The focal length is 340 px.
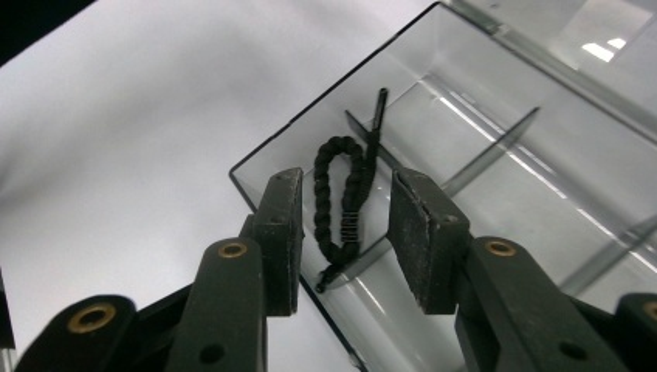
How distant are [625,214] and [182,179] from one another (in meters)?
0.227

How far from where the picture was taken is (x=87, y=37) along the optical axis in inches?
11.37

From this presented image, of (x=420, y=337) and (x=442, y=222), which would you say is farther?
(x=420, y=337)

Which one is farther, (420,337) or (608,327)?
(420,337)

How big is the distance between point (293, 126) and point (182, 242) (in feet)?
0.342

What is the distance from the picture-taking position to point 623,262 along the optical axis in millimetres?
134

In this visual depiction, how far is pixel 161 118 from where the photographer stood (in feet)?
0.768

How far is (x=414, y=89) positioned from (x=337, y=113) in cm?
5.3

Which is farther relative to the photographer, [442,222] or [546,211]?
[546,211]

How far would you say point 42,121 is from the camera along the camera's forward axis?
268 mm

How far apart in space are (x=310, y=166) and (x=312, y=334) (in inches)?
3.27

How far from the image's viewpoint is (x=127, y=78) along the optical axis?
25.7 centimetres

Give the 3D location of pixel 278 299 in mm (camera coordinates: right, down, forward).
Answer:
(-12, 27, 79)

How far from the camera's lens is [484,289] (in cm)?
6.2

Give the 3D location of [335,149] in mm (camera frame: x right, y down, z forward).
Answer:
(4, -18, 168)

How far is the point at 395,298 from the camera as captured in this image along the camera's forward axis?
15.2 centimetres

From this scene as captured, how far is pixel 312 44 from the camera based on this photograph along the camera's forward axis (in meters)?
0.218
